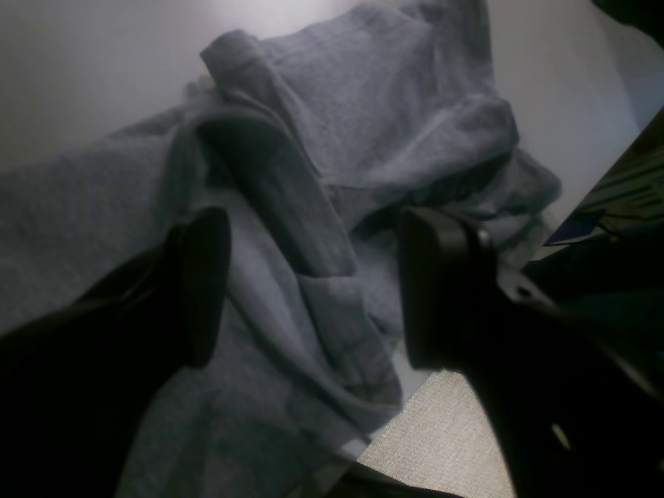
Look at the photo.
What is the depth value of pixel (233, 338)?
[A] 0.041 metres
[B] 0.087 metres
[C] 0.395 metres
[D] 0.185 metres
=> [D] 0.185 metres
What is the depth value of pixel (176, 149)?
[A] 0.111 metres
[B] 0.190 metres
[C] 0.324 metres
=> [B] 0.190 metres
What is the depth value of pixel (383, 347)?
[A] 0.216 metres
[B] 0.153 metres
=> [A] 0.216 metres
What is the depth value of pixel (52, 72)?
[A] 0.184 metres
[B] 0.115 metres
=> [A] 0.184 metres
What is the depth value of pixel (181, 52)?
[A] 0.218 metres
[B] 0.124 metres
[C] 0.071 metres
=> [A] 0.218 metres
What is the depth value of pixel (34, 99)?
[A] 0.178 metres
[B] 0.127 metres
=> [A] 0.178 metres
